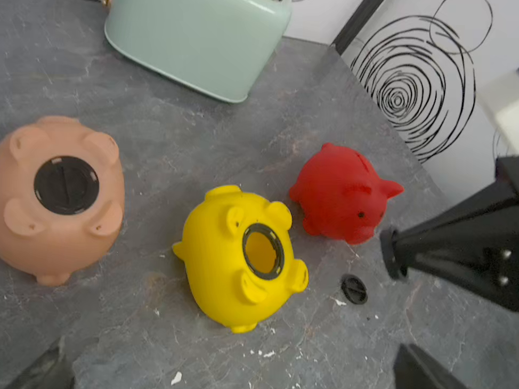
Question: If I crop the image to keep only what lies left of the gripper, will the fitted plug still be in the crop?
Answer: yes

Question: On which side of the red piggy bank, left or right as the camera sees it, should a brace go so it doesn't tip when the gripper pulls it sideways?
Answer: left

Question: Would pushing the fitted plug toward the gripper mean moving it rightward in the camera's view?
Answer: yes

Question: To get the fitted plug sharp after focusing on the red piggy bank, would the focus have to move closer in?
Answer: yes

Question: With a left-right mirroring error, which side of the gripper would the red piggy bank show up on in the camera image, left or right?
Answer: left

